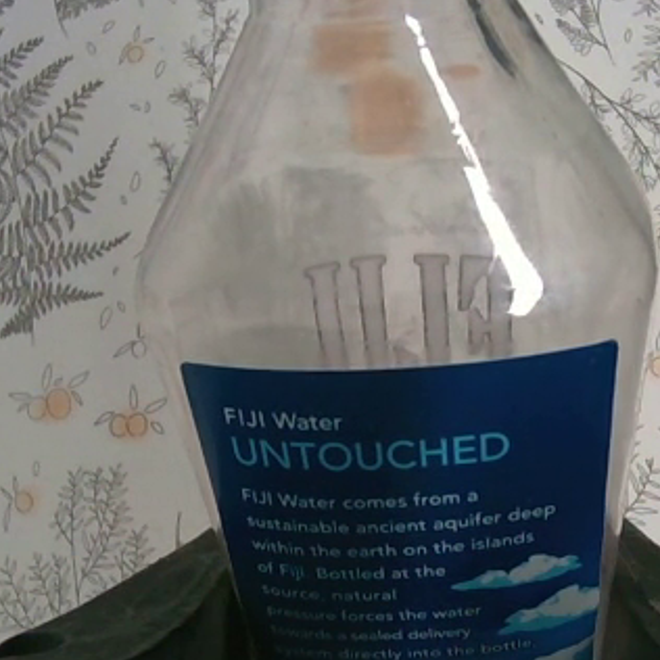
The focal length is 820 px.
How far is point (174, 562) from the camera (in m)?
0.103
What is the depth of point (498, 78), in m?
0.074
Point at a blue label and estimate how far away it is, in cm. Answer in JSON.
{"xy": [414, 512], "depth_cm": 8.0}
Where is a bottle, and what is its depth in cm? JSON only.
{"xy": [399, 262], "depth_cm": 7.2}
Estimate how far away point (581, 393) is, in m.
0.076
